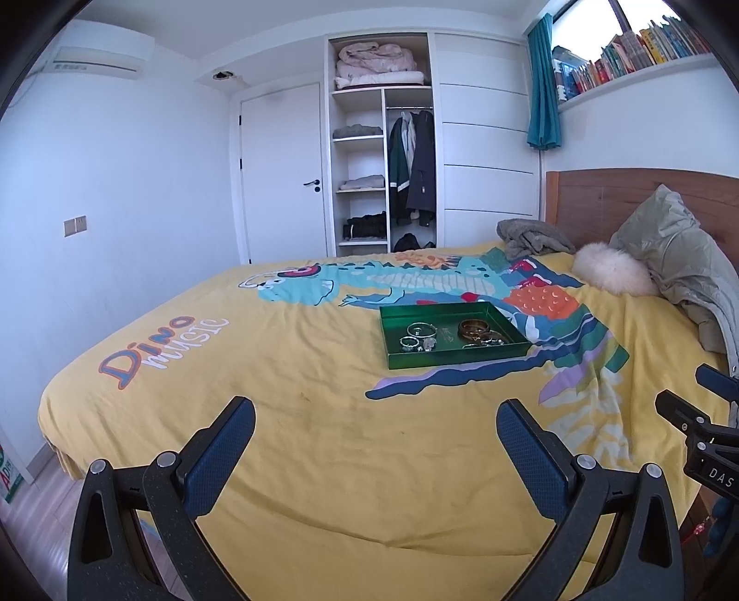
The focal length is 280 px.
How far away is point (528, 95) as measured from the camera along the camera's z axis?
129.4 cm

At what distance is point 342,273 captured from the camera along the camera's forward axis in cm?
110.0

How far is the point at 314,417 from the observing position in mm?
418

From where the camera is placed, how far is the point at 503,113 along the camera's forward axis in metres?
1.40

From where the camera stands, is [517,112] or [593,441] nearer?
[593,441]

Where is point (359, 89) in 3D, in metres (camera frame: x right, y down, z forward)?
(-0.113, -1.533, 1.497)

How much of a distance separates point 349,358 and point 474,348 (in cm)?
24.7

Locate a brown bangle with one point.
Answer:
(474, 327)

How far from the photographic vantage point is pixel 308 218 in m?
2.39

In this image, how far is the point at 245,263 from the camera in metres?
2.63

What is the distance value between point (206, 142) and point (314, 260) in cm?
174.5

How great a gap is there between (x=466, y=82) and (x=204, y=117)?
2144 millimetres

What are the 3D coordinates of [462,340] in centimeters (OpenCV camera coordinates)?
(19.0, 5.7, 60.7)

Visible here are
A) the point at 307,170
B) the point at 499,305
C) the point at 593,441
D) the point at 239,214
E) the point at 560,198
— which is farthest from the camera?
the point at 239,214

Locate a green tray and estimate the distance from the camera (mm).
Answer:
(455, 358), 527 mm

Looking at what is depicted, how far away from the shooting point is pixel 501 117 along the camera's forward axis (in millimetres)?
1410

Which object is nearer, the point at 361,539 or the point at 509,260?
the point at 361,539

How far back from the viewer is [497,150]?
1514 millimetres

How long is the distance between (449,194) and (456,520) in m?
1.79
